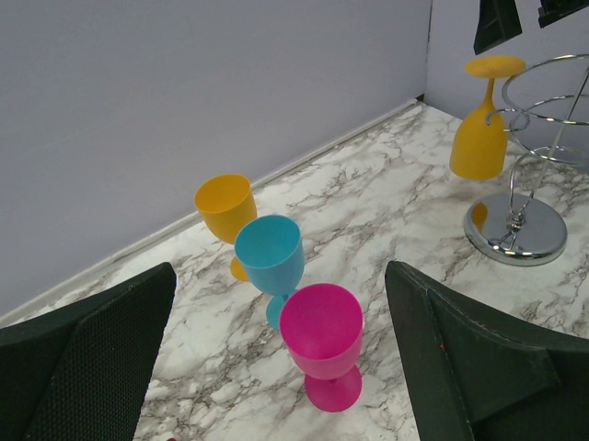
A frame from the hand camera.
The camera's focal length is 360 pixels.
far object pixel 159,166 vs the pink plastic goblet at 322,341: pixel 159,166
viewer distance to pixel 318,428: 17.0 inches
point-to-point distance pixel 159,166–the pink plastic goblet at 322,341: 17.4 inches
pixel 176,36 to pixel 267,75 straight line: 7.0 inches
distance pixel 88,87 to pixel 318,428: 22.4 inches
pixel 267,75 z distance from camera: 26.6 inches
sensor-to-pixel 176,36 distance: 21.8 inches
